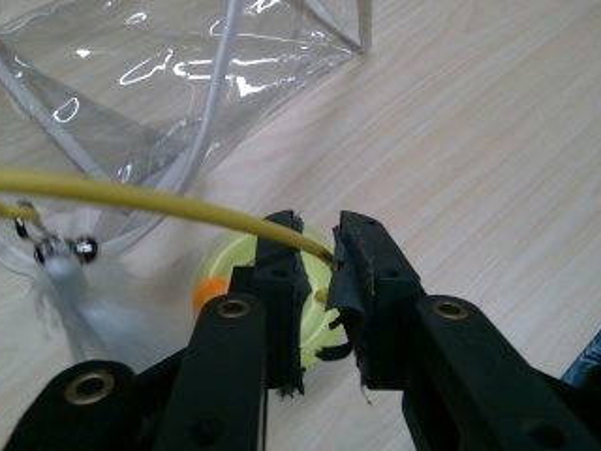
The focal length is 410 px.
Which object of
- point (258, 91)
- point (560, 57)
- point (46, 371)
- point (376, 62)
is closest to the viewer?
point (46, 371)

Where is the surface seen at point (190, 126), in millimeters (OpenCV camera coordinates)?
(-85, -76, 309)

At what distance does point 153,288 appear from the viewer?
263mm

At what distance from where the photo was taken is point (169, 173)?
25.0 cm

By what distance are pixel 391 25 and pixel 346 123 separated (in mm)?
119

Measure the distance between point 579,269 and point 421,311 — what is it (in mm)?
305

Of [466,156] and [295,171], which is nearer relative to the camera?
[295,171]

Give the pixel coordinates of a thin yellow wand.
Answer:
(117, 196)

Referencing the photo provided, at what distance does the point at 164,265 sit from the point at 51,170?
0.362 ft

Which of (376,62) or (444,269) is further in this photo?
(376,62)

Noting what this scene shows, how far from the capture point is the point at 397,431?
0.836 feet

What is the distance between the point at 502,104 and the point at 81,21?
0.366 meters

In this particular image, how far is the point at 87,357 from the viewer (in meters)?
0.243

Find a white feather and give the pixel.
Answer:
(94, 318)

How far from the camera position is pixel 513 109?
0.359 metres

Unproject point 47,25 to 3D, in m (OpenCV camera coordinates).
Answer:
(-0.209, -0.166, 0.323)

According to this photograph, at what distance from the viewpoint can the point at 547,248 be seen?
0.315 meters

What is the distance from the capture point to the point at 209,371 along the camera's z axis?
0.057 meters

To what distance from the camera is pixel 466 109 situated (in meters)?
0.352
